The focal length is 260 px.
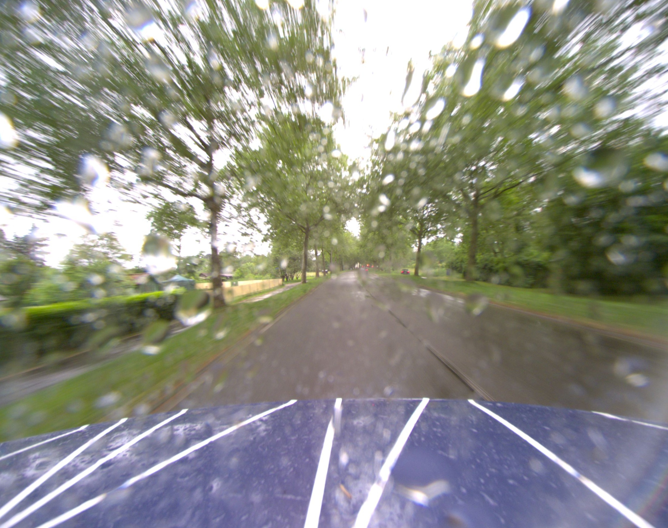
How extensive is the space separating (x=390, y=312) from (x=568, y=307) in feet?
16.8

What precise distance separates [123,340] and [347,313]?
10.4m

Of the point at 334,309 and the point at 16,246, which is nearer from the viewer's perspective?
the point at 334,309

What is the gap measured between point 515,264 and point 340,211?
19.2 metres

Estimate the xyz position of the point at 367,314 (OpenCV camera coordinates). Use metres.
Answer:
(1.16, 1.70, 8.72)

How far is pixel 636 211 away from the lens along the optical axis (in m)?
14.4

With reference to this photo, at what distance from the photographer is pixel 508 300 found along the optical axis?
9.11m

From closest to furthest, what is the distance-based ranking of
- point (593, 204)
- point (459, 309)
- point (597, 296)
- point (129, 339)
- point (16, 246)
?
1. point (459, 309)
2. point (129, 339)
3. point (593, 204)
4. point (597, 296)
5. point (16, 246)

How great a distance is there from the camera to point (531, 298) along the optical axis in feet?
30.8

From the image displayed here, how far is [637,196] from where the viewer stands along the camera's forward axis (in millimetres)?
13689

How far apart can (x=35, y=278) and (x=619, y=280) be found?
49.0 m

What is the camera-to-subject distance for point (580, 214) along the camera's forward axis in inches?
711

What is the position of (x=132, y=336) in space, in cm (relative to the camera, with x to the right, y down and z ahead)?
(-970, 347, 1252)

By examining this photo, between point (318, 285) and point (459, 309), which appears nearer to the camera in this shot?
point (459, 309)

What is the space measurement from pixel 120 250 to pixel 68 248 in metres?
3.83

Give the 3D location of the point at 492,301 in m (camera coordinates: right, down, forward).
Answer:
(5.91, 1.41, 9.44)

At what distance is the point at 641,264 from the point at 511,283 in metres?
15.2

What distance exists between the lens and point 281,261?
181ft

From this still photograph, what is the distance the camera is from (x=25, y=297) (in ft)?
86.6

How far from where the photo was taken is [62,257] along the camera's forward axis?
80.1 feet

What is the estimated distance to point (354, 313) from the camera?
29.5 ft

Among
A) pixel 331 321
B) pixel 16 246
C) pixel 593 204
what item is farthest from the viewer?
pixel 16 246

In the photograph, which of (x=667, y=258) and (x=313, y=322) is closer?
(x=313, y=322)
